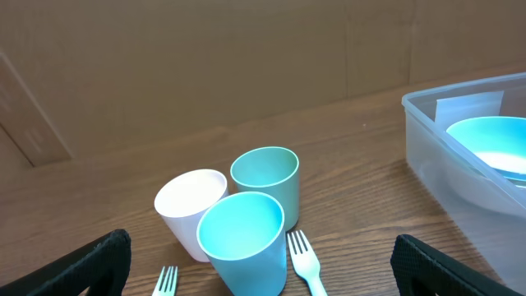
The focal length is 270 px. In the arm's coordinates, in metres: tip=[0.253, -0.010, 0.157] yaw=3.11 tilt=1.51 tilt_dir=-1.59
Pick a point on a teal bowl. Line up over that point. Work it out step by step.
Teal bowl: at (491, 135)
Going straight down, the gripper lands: below the picture
Offset right in the picture: about 0.268 m
Offset up in the picture: about 0.230 m
Picture right, in the arm's axes = (cos(yaw), sin(yaw)) = (cos(3.11), sin(3.11)) = (-1.000, 0.032)
Picture up, in the arm's axes = (-sin(yaw), cos(yaw)) = (-0.032, -1.000)
Move = offset right * picture right + offset up * picture up = 0.268 * (-1.000, 0.032) + 0.230 * (-0.032, -1.000) = (-0.275, -0.221) m
Goal = tip + move = (0.253, -0.010) + (-0.275, -0.221) = (-0.022, -0.231) m
Distance to move = sqrt((-0.275)^2 + (-0.221)^2) = 0.353 m
Lined up to begin with (within 0.02 m)? 0.353 >= 0.02, so no
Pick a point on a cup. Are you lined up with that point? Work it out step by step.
Cup: at (189, 194)
Going straight down, the gripper lands: below the picture
Offset right in the picture: about -0.103 m
Offset up in the picture: about 0.171 m
Picture right, in the arm's axes = (cos(yaw), sin(yaw)) = (cos(3.11), sin(3.11)) = (-1.000, 0.032)
Picture up, in the arm's axes = (-sin(yaw), cos(yaw)) = (-0.032, -1.000)
Move = offset right * picture right + offset up * picture up = -0.103 * (-1.000, 0.032) + 0.171 * (-0.032, -1.000) = (0.098, -0.174) m
Goal = tip + move = (0.253, -0.010) + (0.098, -0.174) = (0.351, -0.184) m
Distance to move = sqrt(0.098^2 + (-0.174)^2) = 0.200 m
Lined up (within 0.02 m)? 0.200 >= 0.02, so no
